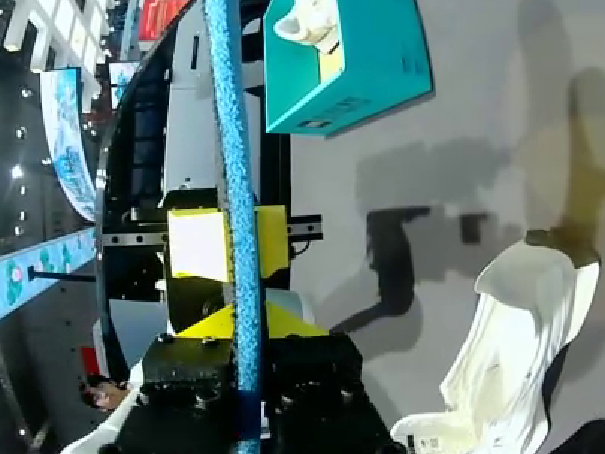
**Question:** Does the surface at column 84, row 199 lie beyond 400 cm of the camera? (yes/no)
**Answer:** yes

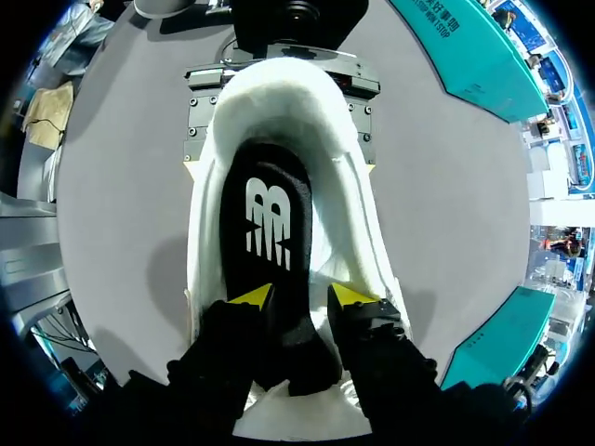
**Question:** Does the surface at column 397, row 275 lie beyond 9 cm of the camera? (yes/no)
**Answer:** yes

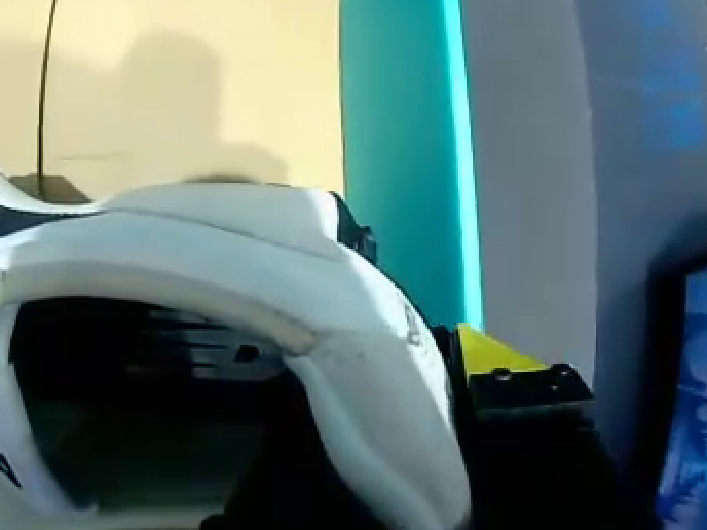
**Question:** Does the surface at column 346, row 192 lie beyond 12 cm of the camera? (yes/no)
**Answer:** yes

